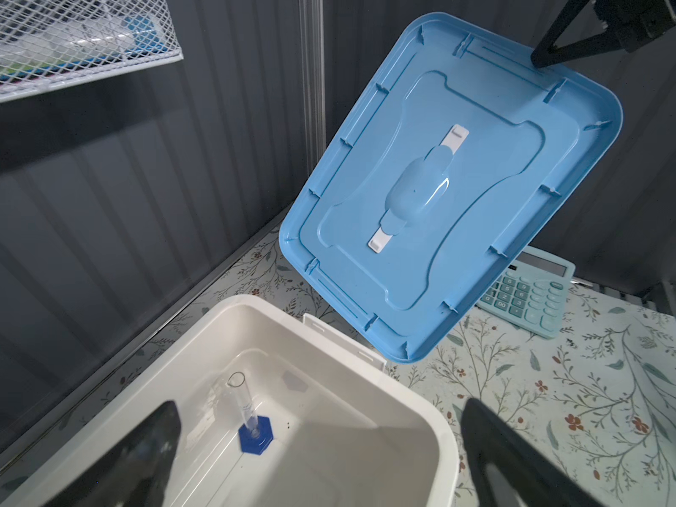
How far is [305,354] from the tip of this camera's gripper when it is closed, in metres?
0.179

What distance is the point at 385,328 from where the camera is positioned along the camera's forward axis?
1.154 feet

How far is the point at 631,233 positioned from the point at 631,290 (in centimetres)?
12.2

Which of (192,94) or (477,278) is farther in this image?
(192,94)

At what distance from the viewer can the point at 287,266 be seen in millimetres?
558

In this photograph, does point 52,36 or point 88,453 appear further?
point 52,36

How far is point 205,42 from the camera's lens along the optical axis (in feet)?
1.354

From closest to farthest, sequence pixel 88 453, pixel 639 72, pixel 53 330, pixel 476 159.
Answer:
pixel 88 453, pixel 476 159, pixel 53 330, pixel 639 72

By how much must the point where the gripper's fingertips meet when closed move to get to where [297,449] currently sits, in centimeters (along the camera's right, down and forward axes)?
(-4.3, 17.0, 24.7)

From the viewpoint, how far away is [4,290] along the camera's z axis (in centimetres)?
29.7

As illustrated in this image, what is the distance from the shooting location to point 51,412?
0.372 m

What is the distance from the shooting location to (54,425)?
35.1 cm

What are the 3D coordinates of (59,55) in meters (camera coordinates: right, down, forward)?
(-0.230, -0.152, 0.218)

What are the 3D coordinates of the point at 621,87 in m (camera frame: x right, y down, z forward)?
(0.402, -0.222, 0.434)

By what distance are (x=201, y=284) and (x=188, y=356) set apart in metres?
0.317

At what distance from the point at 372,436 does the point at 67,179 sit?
0.432 m

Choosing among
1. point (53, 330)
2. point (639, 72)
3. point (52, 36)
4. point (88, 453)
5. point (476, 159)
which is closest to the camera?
point (88, 453)

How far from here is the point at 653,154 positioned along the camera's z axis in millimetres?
457

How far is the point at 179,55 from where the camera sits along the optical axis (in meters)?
0.266

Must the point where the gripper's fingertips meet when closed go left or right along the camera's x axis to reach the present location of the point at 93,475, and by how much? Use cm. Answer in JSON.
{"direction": "left", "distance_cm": 4.8}

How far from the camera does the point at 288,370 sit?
30.4 centimetres

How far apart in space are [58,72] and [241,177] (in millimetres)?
368

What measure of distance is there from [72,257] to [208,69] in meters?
0.318

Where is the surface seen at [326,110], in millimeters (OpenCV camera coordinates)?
(-30, -321, 685)

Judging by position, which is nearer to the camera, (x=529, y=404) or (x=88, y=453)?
(x=88, y=453)

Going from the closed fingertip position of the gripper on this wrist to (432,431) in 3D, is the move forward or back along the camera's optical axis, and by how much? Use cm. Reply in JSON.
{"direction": "forward", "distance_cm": 11.5}

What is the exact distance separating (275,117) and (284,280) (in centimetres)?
32.4
